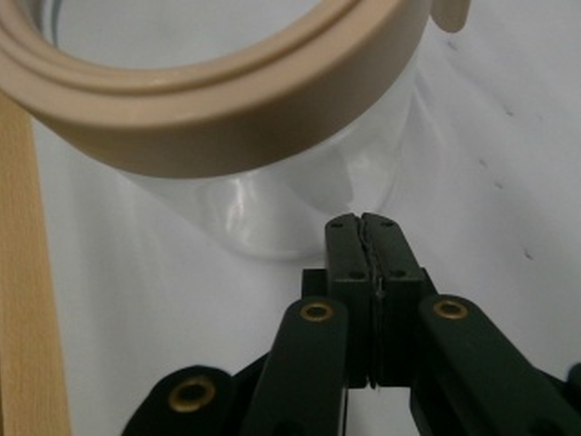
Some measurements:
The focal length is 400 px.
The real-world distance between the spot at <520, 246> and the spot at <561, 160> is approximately 4 cm.
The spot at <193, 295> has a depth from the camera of 14 cm.
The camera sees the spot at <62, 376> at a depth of 15 cm.
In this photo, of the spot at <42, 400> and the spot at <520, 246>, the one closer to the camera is the spot at <520, 246>.
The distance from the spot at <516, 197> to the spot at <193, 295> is 12 cm.
